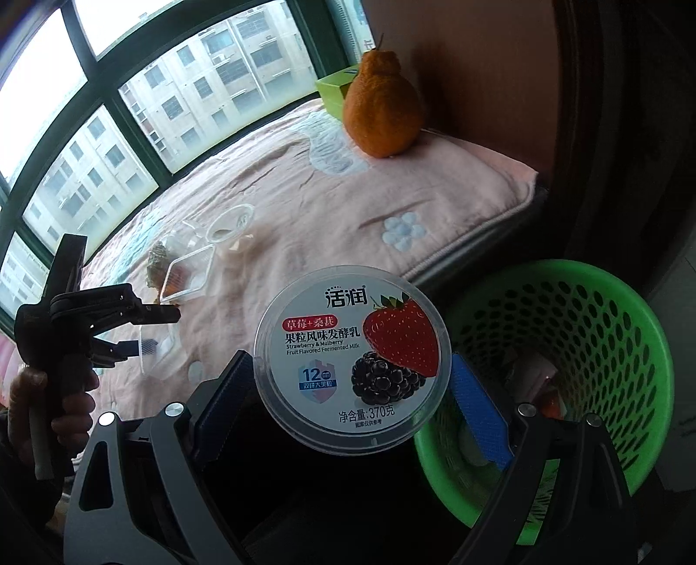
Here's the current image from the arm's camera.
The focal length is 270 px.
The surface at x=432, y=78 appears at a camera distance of 260 mm.
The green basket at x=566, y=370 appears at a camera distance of 282 mm.
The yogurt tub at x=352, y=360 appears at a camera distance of 107 mm.
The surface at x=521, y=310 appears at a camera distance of 272 mm.
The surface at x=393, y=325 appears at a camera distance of 116 mm.
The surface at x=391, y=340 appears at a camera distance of 112 mm.
